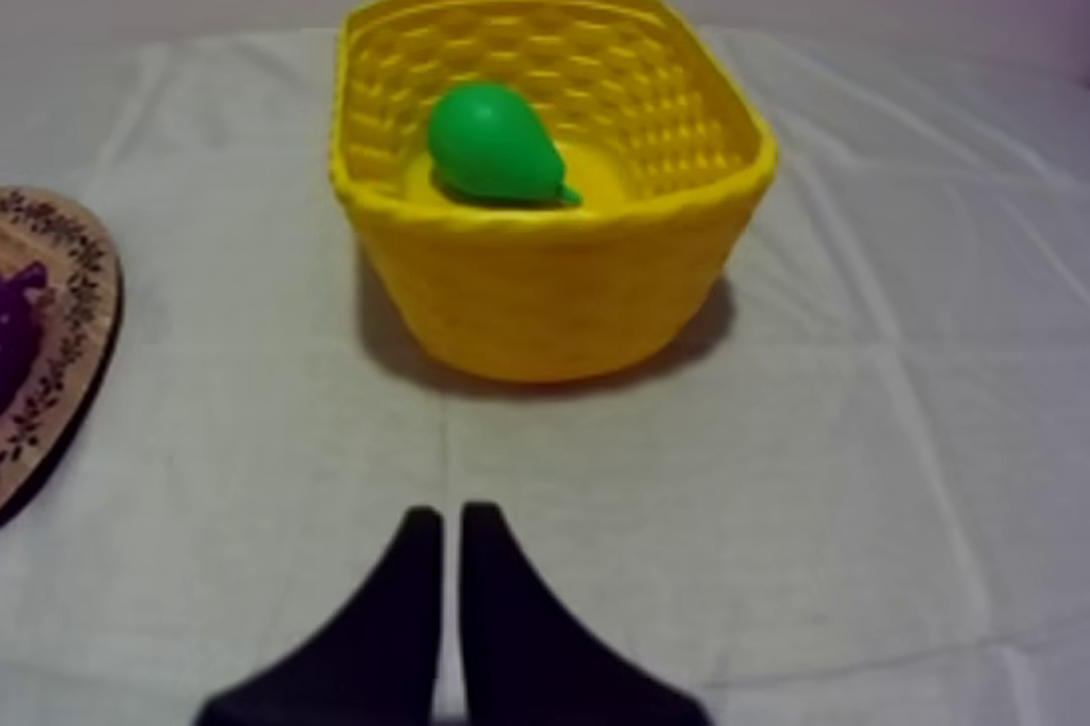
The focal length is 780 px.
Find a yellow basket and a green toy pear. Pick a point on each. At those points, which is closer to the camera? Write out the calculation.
Yellow basket: at (545, 293), depth ≈ 28.1 cm
Green toy pear: at (498, 164), depth ≈ 40.4 cm
Compare the depths: 28.1 < 40.4
Answer: yellow basket
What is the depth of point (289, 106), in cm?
50.7
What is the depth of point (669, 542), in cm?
28.7
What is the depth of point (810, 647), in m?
0.26
